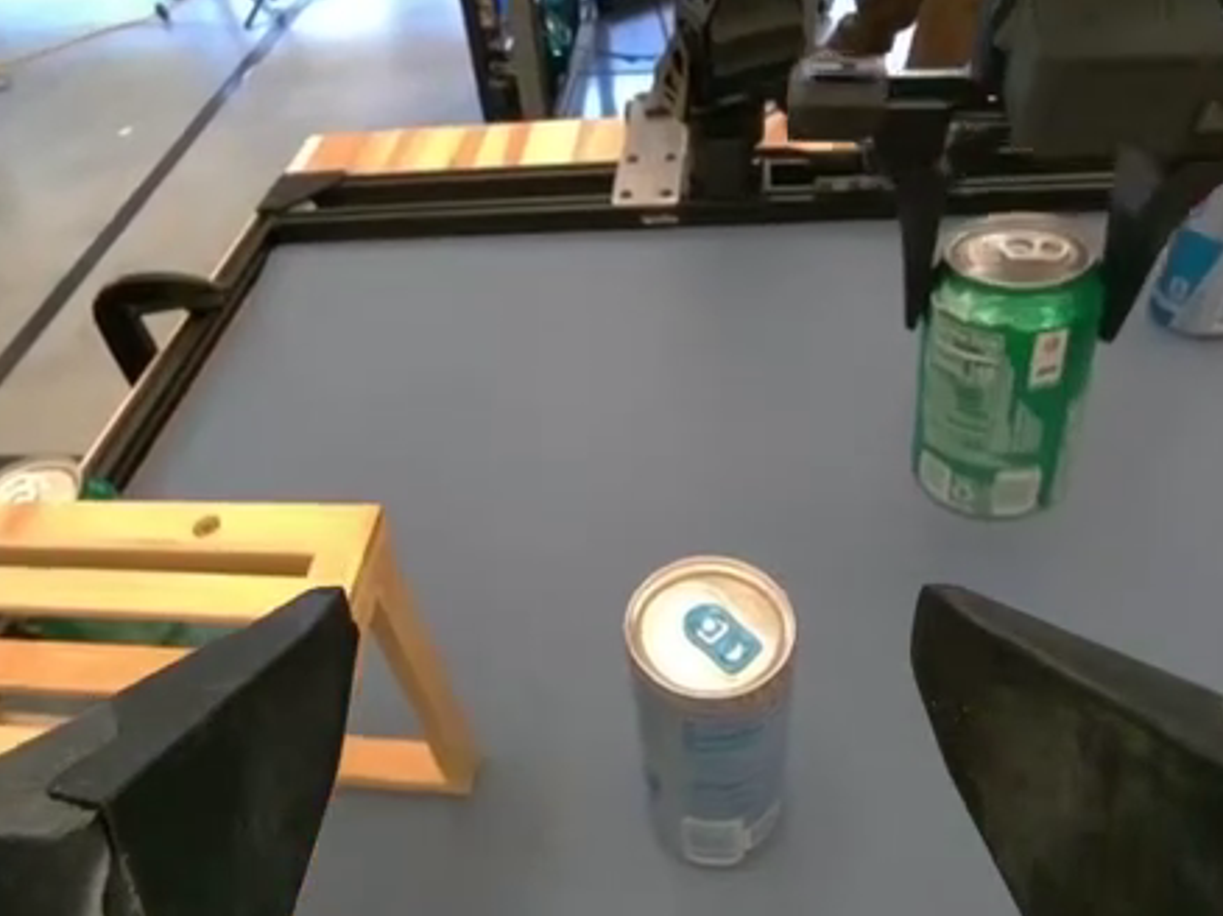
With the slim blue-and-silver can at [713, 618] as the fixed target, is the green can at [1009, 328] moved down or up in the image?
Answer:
down
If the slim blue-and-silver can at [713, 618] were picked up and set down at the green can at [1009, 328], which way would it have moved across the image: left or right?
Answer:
right
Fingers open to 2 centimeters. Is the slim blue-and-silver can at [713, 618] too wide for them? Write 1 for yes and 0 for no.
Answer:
1
